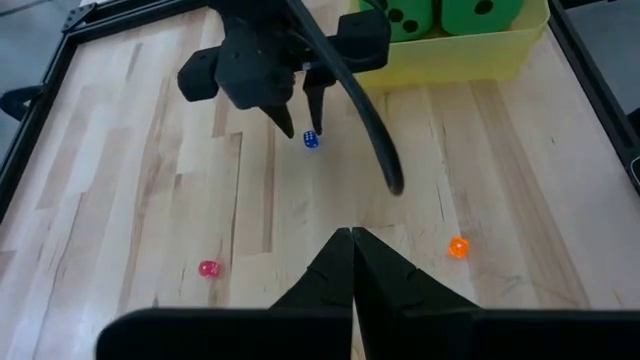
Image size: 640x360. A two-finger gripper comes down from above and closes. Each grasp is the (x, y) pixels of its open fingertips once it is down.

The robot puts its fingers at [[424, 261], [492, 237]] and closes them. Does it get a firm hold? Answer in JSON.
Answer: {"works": true}

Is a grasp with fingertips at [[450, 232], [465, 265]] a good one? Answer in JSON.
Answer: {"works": true}

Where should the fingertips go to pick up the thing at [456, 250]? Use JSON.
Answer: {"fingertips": [[437, 239], [480, 258]]}

